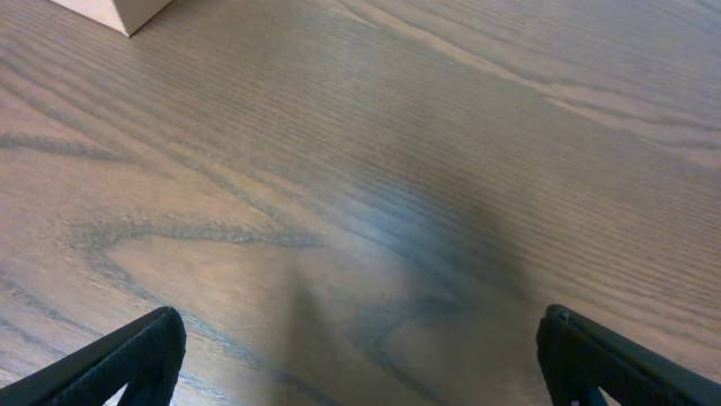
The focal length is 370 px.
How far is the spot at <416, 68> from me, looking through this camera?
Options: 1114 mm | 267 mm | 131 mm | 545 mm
267 mm
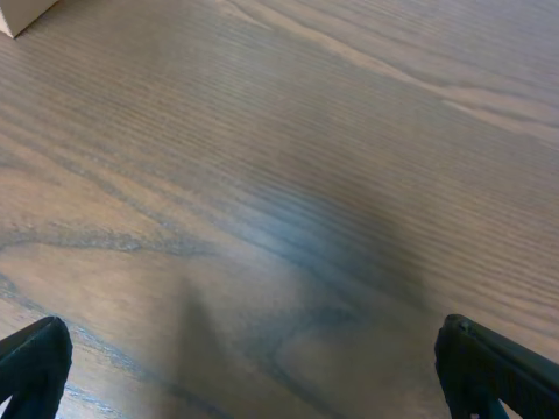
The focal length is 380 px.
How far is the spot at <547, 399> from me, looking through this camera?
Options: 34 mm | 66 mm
66 mm
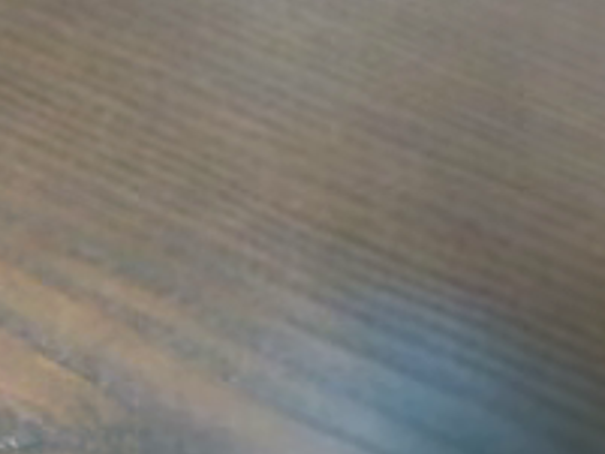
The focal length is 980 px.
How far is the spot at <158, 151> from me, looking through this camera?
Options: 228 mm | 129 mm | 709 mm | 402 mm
228 mm
